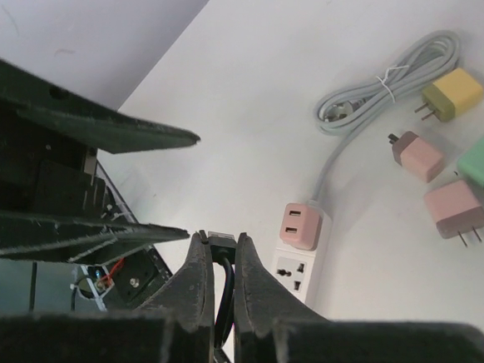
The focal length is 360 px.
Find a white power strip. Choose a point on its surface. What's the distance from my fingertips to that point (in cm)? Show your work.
Where the fingertips would meet: pixel (226, 240), depth ≈ 14.9 cm
White power strip: pixel (296, 264), depth ≈ 39.7 cm
Forward = object depth - fingertip depth = 39.7 - 14.9 = 24.8 cm
Right of the fingertips ≈ 7.5 cm
Down from the fingertips ≈ 5.4 cm
Distance = √(forward² + right² + down²) = √(24.8² + 7.5² + 5.4²) = 26.5 cm
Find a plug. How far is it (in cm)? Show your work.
Location: (453, 93)
Edges: (437, 80), (459, 115)
Span in pixels = √((459 - 437)² + (115 - 80)²) = 41 px
Actual span ≈ 4.4 cm
Distance from the camera = focal length · actual span / span in pixels = 360 · 4.4 / 41 = 38.6 cm
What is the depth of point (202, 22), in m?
0.67
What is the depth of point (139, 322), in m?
0.04
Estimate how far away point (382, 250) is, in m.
0.39
